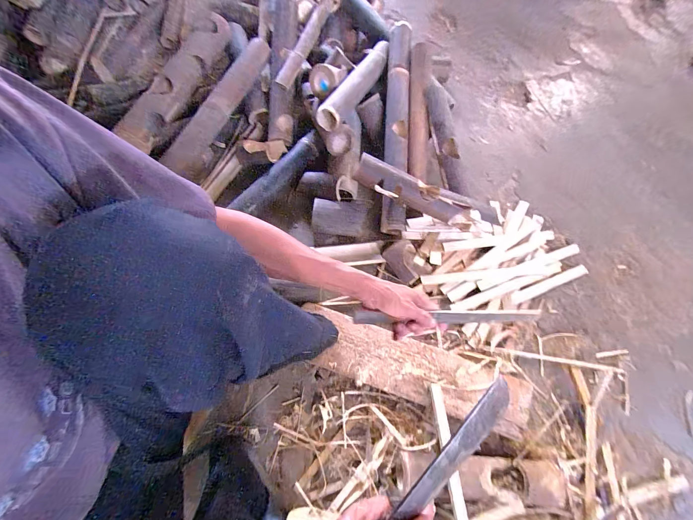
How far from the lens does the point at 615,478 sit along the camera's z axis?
583mm

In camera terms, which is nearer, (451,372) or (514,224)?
(451,372)

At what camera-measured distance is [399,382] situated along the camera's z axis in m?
0.602

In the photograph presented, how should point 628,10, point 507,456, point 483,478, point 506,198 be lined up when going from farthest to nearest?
point 628,10, point 506,198, point 507,456, point 483,478

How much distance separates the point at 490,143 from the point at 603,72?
1.899 feet

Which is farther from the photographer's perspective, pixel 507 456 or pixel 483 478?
pixel 507 456

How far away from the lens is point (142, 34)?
3.472ft

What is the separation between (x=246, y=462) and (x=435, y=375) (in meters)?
0.409

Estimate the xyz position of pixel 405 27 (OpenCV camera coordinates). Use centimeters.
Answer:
(18.1, -71.0, 88.7)

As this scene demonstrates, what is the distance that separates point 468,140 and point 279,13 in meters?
0.789

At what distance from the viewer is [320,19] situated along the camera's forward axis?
972 mm

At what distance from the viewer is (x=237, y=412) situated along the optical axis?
60.6 cm

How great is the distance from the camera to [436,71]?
100.3 cm

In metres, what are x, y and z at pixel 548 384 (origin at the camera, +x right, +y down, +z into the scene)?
(0.453, 0.280, 0.652)

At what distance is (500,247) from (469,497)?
1.807 feet

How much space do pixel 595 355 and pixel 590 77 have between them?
1.013 m

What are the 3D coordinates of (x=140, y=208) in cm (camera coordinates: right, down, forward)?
(-18.5, -4.7, 26.1)

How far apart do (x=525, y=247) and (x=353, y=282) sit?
575 mm

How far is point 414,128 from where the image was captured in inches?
32.68

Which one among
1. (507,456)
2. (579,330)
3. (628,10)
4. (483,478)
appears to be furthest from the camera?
(628,10)

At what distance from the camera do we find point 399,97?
2.644 feet

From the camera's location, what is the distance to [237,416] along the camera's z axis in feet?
1.978
